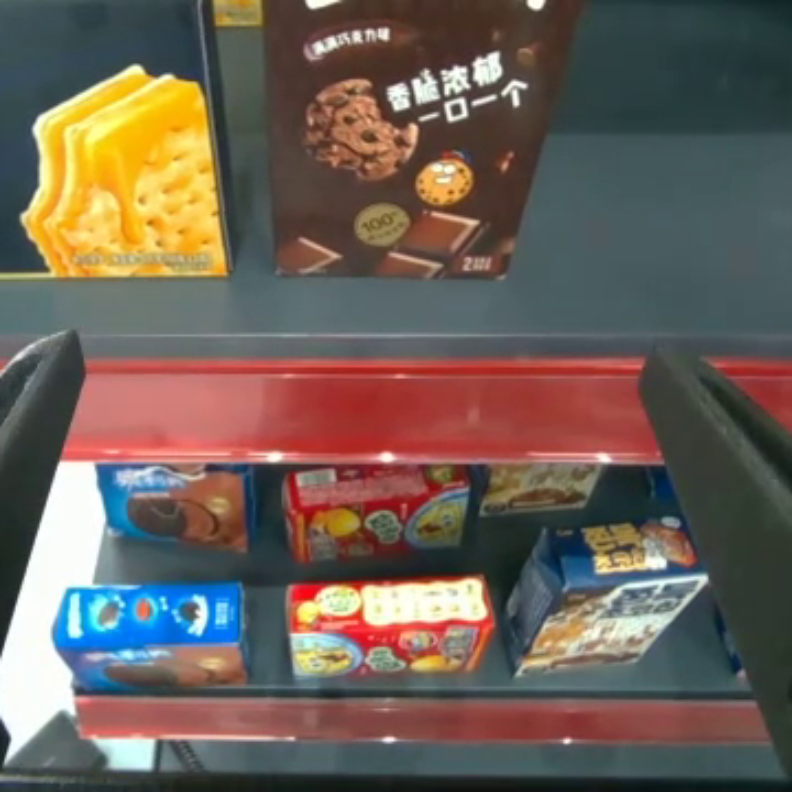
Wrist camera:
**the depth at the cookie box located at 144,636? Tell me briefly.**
Estimated at 53.2 cm.

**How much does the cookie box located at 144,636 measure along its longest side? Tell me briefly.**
13.9 cm end to end.

